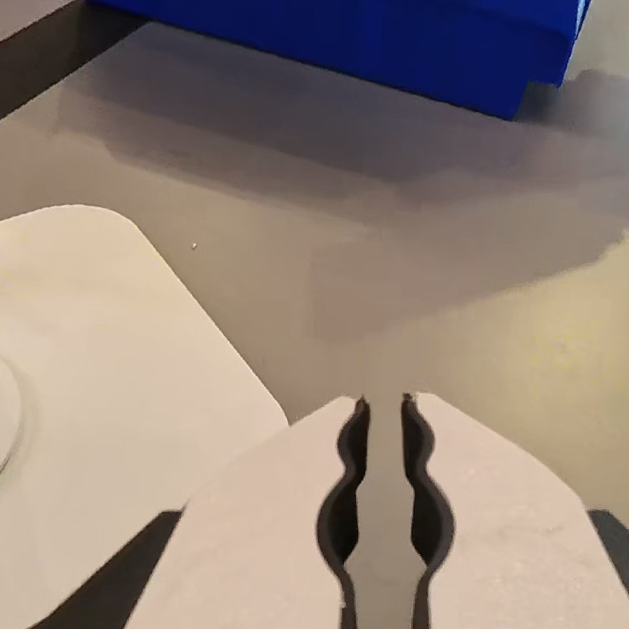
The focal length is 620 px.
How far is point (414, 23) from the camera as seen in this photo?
1.184 ft

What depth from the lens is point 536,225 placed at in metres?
0.31

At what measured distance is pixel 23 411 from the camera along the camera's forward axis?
22.1 cm

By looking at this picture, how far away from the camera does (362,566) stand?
18.5 centimetres

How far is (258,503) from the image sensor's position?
0.09m

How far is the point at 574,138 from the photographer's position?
14.53 inches
